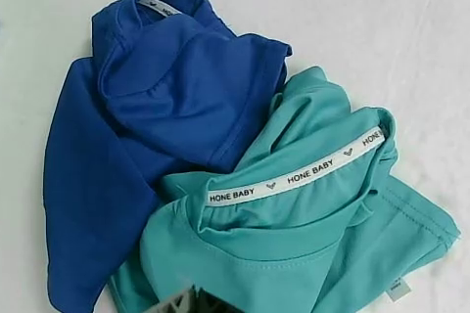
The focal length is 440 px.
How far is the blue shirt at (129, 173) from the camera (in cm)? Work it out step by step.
True span ≈ 24.2 cm
Edges: (64, 312), (210, 4)
Span in pixels = √((210 - 64)² + (312 - 4)²) = 341 px
Distance from the camera = focal length · true span / span in pixels = 440 · 24.2 / 341 = 31.2 cm
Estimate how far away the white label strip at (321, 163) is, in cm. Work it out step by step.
True span ≈ 11.0 cm
Edges: (210, 206), (384, 139)
Span in pixels = √((384 - 210)² + (206 - 139)²) = 186 px
Distance from the camera = focal length · true span / span in pixels = 440 · 11.0 / 186 = 26.0 cm
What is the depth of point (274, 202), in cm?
25.8
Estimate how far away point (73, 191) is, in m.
0.303
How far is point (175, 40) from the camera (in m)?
0.309
